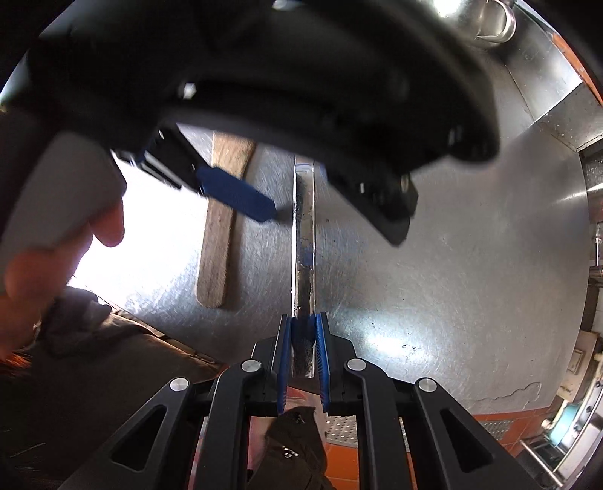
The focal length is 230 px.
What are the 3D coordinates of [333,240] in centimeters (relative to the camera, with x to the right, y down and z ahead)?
(2.6, -1.8, 19.9)

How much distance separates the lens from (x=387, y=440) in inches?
1.77

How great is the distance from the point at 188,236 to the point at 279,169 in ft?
0.375

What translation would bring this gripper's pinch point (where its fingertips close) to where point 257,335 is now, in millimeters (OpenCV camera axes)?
(-43, 32, 76)

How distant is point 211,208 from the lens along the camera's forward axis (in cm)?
21.1

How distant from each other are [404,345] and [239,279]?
0.162 m

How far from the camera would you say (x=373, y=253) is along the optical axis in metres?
0.194

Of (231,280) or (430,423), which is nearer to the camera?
(430,423)

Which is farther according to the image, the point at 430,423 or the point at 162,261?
the point at 162,261

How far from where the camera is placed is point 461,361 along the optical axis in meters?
0.175

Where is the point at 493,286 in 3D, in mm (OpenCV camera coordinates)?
(191, 25, 175)

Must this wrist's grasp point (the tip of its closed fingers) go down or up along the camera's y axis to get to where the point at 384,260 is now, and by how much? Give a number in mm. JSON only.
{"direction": "up", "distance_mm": 38}

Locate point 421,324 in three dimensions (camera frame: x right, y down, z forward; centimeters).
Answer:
(10.6, 5.7, 18.5)

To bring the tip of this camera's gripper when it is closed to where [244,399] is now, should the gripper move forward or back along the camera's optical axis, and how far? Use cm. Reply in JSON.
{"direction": "back", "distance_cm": 6.4}

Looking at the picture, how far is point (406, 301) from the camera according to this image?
0.618ft

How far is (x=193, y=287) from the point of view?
21.6 centimetres

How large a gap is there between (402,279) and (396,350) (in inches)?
2.55

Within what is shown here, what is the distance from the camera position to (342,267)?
197 millimetres

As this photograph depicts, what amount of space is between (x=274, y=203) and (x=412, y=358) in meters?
0.191

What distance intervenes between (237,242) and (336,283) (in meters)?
0.098

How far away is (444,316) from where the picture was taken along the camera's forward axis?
0.596 ft

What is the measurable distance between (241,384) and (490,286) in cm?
23.4

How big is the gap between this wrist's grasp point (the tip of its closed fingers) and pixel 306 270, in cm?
3.2

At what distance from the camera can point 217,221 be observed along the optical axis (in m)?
0.211

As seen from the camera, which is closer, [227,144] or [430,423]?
[430,423]
